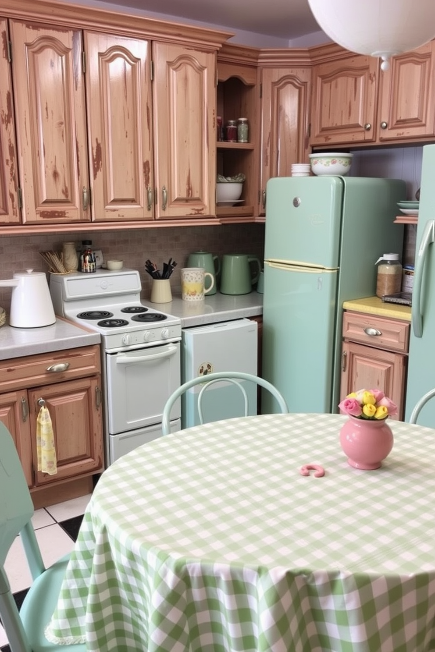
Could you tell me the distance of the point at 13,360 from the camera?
2605mm

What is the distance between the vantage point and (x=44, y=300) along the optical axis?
2936 millimetres

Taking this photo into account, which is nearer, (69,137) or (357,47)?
(357,47)

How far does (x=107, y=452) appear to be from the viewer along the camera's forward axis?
9.78 feet

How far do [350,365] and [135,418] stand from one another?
3.83 ft

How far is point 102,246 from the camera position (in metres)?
3.48

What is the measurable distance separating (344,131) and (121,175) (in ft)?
4.26

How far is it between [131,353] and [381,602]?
195 cm

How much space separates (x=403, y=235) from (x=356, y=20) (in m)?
2.33

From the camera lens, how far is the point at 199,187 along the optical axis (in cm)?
337

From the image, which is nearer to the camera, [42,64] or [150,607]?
[150,607]

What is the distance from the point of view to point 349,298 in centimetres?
323

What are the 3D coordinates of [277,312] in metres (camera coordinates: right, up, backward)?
(0.34, 0.08, -3.44)

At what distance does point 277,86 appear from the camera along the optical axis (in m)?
3.56

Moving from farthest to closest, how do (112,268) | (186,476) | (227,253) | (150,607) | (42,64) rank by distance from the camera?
(227,253) → (112,268) → (42,64) → (186,476) → (150,607)

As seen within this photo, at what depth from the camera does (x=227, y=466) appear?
1.63 m

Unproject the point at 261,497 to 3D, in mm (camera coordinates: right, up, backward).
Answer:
(106, -413, -1455)

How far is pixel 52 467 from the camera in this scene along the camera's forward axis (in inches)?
107

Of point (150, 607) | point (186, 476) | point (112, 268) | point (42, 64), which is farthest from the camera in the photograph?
point (112, 268)

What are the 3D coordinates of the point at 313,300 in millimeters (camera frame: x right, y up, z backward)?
(516, 136, -3250)

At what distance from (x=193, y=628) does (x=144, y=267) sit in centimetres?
267

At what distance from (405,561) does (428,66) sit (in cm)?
256

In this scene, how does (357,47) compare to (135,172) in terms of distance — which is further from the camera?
(135,172)
